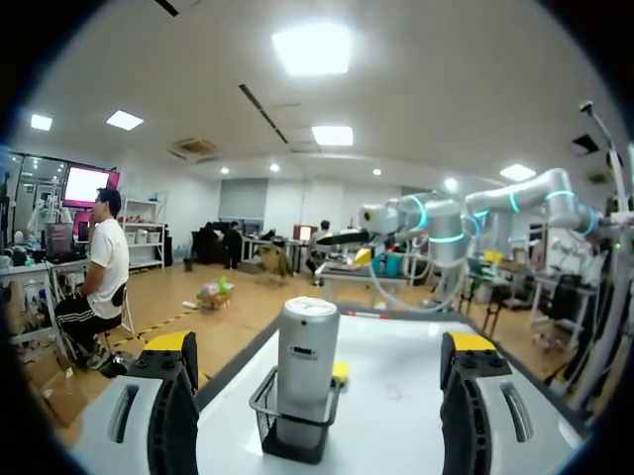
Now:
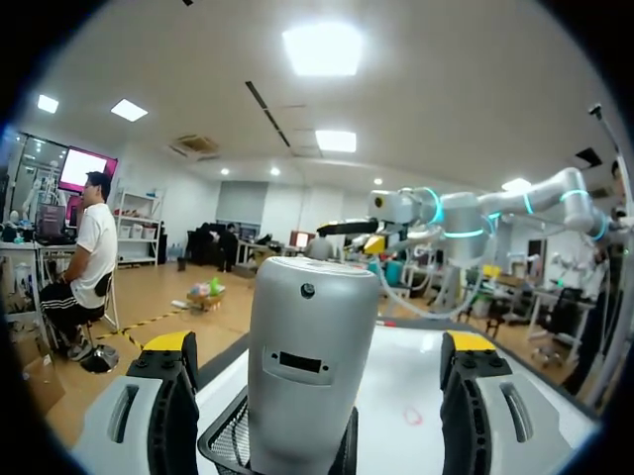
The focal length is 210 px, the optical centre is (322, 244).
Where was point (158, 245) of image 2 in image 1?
[164, 248]
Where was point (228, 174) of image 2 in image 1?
[228, 173]
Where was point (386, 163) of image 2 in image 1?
[384, 155]
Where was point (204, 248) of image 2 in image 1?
[209, 248]
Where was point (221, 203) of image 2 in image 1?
[223, 201]
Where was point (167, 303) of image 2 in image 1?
[178, 304]
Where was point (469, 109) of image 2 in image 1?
[462, 100]
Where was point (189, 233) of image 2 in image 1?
[193, 233]
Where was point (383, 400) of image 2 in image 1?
[373, 380]
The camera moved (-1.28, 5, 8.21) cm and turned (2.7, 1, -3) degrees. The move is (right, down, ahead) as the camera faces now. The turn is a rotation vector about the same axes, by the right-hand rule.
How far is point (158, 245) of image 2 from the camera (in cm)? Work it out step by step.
In image 1: (164, 248)
Lens distortion: too large to triangulate
Depth ≈ 368.8 cm
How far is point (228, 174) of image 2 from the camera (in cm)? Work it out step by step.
In image 1: (228, 173)
Lens distortion: too large to triangulate
Depth ≈ 483.2 cm
